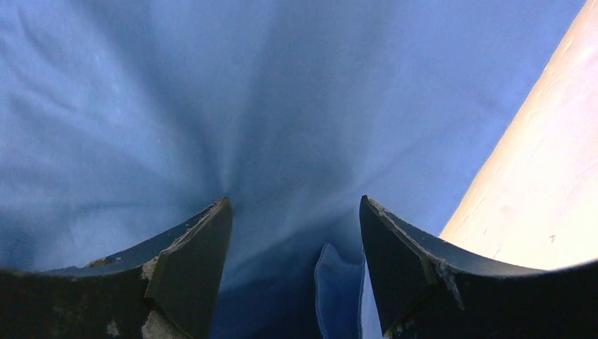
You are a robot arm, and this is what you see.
For the surface at [220, 72] and the surface at [432, 169], whose distance to the camera is larger? Answer in a sentence.
The farther one is the surface at [432, 169].
Estimate the distance from the camera to the surface at [175, 249]. Tell me briefly.
3.3 inches.
What depth would a depth sensor at the camera report for the surface at [409, 248]? Tell me briefly.
3.3 inches.
Which sits in front relative to the camera, the surface at [391, 248] or the surface at [311, 318]? Answer in a sentence.
That would be the surface at [391, 248].
Between the surface at [432, 169] and the surface at [409, 248], how far is it? Tell me briefly.
Somewhere around 5.5 inches.
